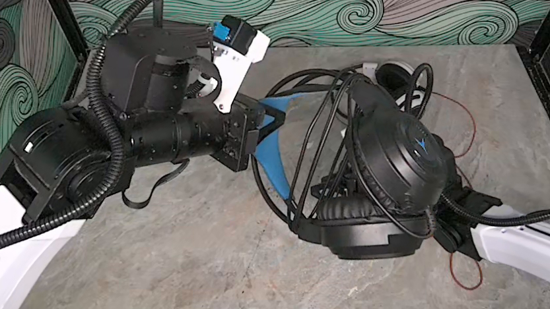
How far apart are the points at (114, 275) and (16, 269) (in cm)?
55.1
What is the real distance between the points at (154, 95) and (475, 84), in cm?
97.6
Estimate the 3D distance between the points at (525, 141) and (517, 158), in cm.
5.2
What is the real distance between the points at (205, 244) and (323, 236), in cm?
53.2
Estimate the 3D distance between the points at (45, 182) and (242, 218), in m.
0.63
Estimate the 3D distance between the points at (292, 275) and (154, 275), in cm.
25.0
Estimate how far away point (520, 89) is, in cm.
117.9
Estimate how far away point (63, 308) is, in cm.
83.2
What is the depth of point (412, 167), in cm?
39.6
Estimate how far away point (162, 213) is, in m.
0.95
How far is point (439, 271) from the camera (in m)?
0.88
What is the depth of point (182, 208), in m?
0.96
